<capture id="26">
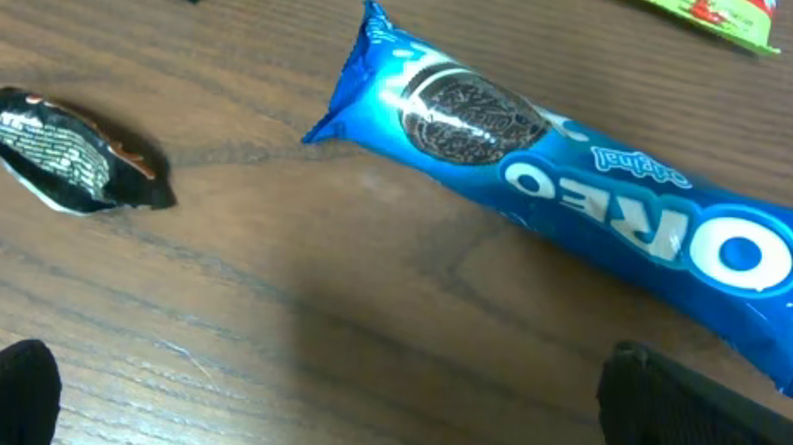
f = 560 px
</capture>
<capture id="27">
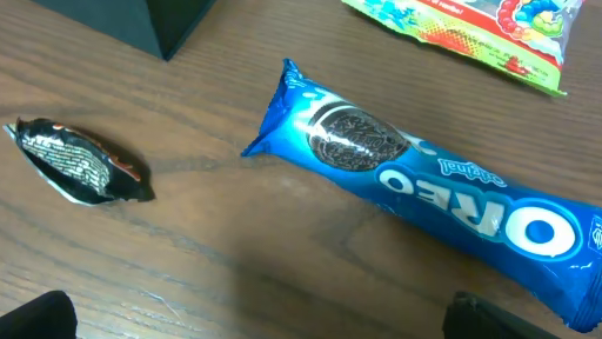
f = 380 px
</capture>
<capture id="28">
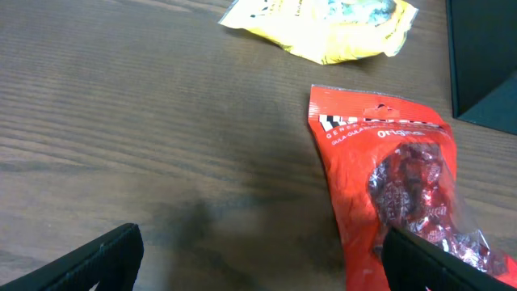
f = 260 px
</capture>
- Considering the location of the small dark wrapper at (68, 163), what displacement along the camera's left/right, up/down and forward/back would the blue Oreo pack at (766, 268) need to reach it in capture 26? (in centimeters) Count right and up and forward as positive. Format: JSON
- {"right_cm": -21.7, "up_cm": 3.2, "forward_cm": 2.9}
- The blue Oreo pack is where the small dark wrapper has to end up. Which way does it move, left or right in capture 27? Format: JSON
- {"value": "right"}
